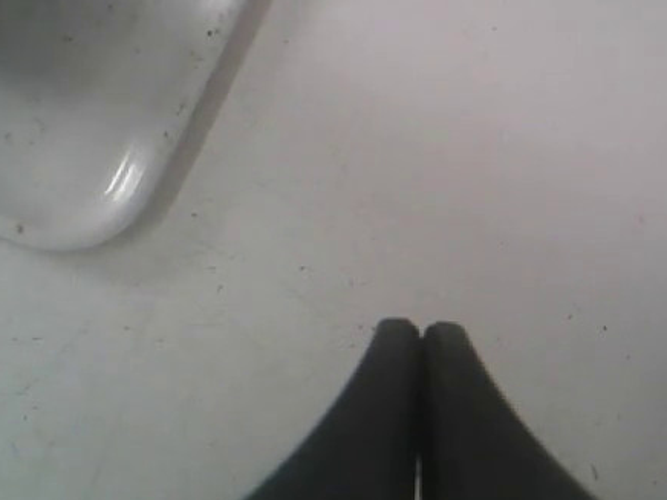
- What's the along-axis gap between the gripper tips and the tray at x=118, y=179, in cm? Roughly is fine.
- About 17cm along the axis.
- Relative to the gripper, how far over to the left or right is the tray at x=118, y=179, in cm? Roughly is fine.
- About 11cm to the left.
